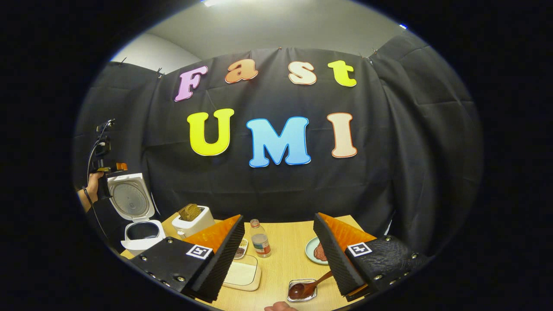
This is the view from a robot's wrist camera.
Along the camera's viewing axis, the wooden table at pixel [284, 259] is 39 centimeters out.
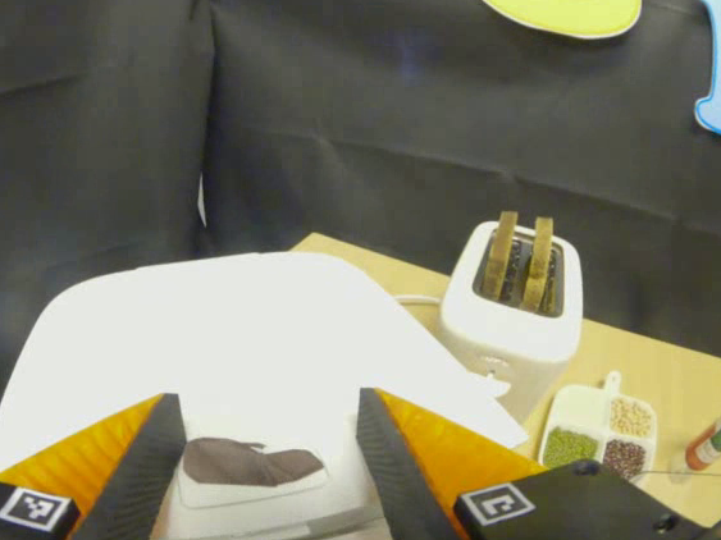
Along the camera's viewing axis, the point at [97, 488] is 7 centimeters out.
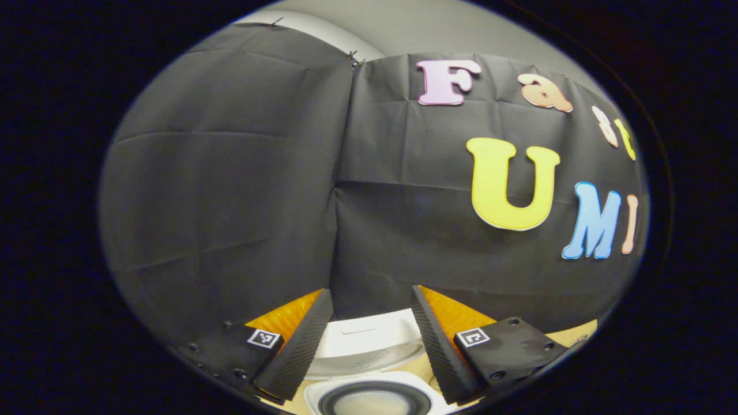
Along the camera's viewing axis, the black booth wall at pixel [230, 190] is 45 centimeters out.
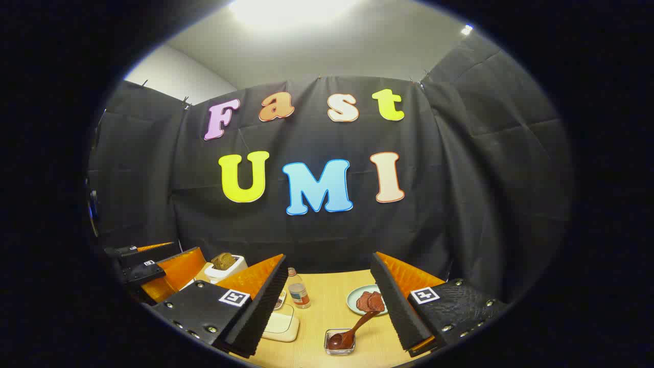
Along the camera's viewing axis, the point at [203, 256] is 71 centimeters out.
